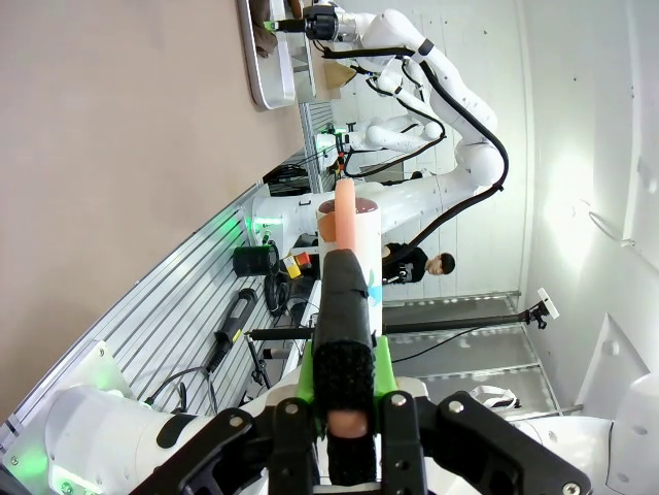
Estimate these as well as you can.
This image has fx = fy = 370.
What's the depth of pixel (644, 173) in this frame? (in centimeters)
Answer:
Pixel (644, 173) sits about 178.9 centimeters away.
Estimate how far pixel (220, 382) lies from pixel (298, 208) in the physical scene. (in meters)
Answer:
They're about 0.518 meters apart.
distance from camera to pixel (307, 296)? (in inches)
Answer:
About 52.5 inches from the camera.
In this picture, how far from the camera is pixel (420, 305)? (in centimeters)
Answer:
It's about 457.3 centimeters away.
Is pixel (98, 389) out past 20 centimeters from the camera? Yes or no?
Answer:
yes
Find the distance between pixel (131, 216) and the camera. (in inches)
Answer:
The depth is 14.0 inches.
